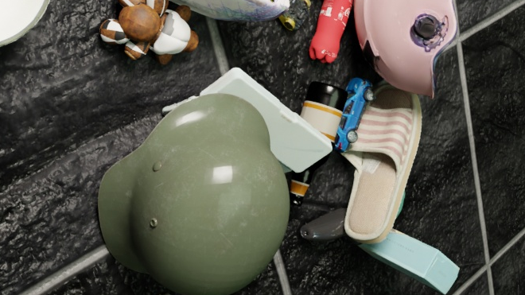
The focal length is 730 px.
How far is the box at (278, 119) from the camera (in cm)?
94.5
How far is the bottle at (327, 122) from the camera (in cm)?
107.2
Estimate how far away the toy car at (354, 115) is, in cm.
111.7
